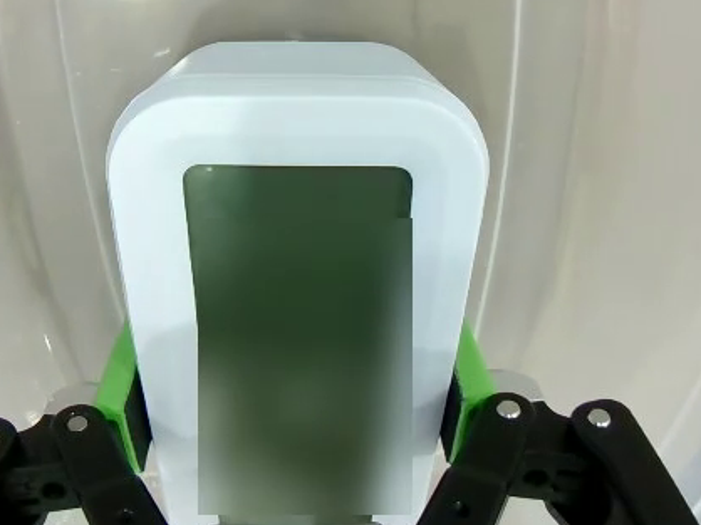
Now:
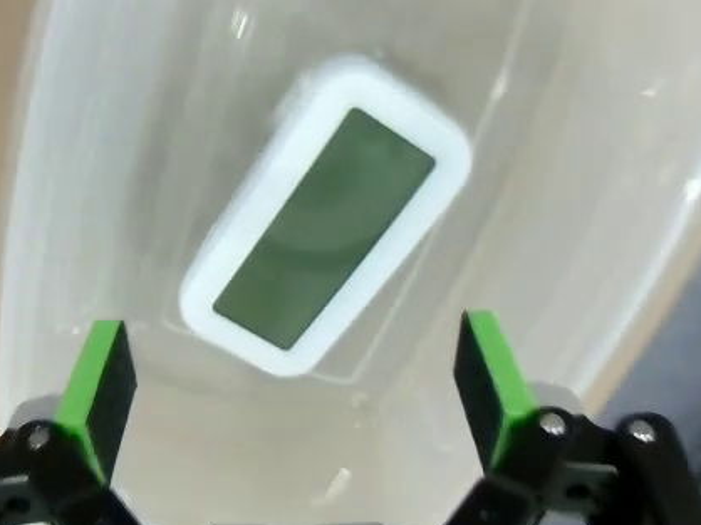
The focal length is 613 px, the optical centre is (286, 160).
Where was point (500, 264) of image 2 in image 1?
[603, 270]
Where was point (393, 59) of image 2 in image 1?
[323, 37]
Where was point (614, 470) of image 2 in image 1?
on the gripper
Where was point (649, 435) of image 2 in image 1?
on the gripper
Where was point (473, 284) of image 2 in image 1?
[570, 304]
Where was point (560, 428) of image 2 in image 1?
on the gripper
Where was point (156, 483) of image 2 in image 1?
out of view
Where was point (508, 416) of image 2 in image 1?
on the gripper
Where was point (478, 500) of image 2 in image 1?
on the gripper
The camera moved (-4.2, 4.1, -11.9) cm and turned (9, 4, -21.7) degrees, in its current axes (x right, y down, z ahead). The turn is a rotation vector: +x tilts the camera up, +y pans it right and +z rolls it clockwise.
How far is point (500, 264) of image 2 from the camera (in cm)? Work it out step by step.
Match in image 1: (603, 270)
Lens distortion: too large to triangulate
Estimated depth ≈ 28.6 cm
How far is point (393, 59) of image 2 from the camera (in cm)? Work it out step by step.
Match in image 1: (323, 37)
Lens distortion: small
With the camera's turn undone = (323, 37) rotated by (-9, -4, 21.7) degrees = (305, 147)
Parallax in x = 305 − 393 = -88 px
Pixels from centre = 305 − 286 = 19 px
Depth = (focal length × move right − pixels from centre × move ahead) / parallax = (613 × (-4.2) − 19 × (-11.9)) / (-88) = (-2574.6 − (-226.1)) / (-88) = -2348.5 / (-88) = 26.7 cm
